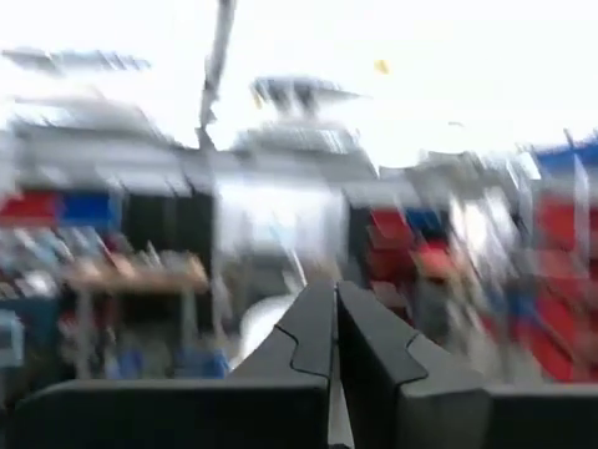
> I want to know how far the point at x=415, y=188 is from the camera. No need to be exact.
472 cm.
> Depth reading at the point at x=441, y=297? No need to be exact.
429 cm.
> What's the camera's distance to the point at x=530, y=326? No need to be exact.
301 cm.
> From this vantage point, how far off is the point at x=566, y=282? No need to be exact.
265 cm.
> What's the distance from my viewpoint to the point at x=567, y=202? No need to be exact.
264 cm.
> How far away does the point at x=289, y=422 sit from the point where this was shot? No need to be exact.
3 cm.
> How far into the scene is the point at x=171, y=168, counting from the camera? No need to be exact.
459 cm.
